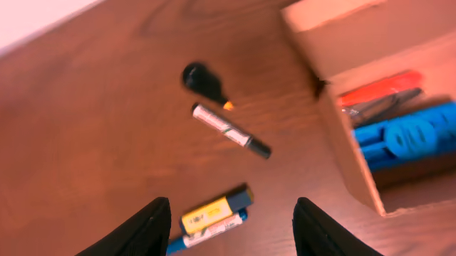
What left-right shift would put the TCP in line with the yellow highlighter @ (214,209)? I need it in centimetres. 2.1 centimetres to the left
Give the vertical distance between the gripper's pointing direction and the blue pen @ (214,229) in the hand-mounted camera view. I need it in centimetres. 20.0 centimetres down
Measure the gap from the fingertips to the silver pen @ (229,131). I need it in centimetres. 24.5 centimetres
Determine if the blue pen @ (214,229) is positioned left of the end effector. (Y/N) Y
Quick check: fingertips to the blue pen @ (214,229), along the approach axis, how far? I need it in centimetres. 15.9 centimetres
